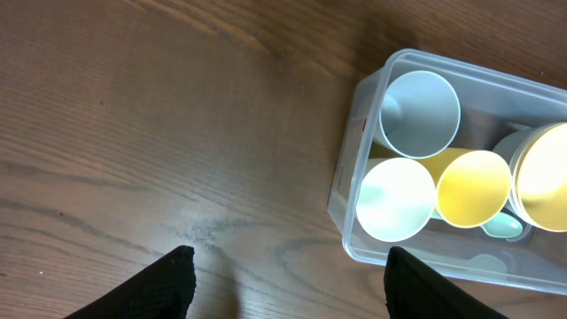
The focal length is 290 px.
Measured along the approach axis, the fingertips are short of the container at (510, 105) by 23 centimetres.
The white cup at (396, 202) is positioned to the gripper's right.
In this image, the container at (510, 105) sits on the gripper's right.
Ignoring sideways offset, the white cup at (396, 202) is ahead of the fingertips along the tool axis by 15 centimetres.
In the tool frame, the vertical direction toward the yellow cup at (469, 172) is down.
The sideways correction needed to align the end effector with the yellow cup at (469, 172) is 18 centimetres right.
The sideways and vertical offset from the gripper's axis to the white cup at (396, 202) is 10 centimetres right and 8 centimetres down.
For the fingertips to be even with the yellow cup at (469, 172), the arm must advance 17 centimetres.
